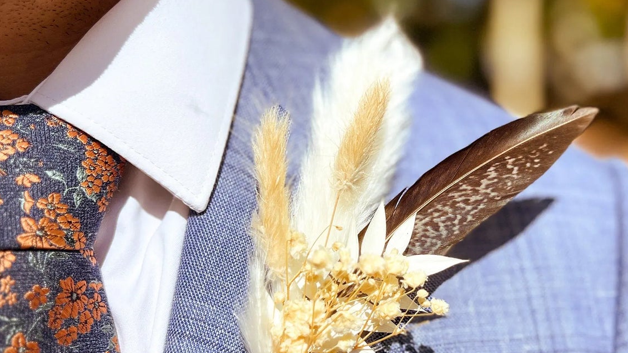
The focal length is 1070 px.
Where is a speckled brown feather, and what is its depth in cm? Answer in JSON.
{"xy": [483, 177], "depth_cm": 32.2}
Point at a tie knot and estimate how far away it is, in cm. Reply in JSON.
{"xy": [11, 181], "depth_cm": 31.8}
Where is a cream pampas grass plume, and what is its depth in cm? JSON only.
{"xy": [352, 233], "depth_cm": 31.7}
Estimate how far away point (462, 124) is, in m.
0.412
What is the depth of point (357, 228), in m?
0.319
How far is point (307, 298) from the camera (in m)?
0.313
